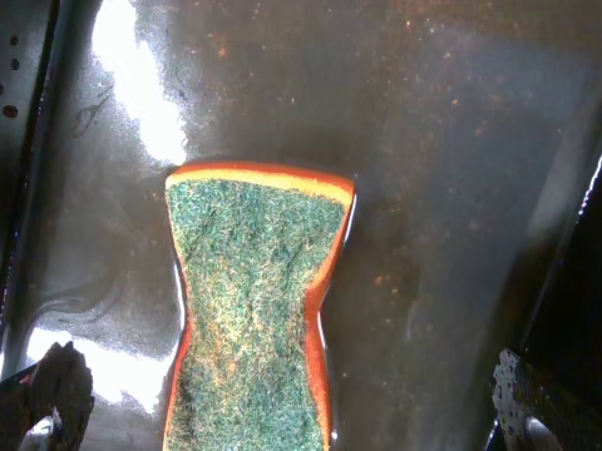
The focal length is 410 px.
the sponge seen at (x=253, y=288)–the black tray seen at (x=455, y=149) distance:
80 millimeters
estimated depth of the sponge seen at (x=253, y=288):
120 millimeters
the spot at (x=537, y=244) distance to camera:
139 millimeters
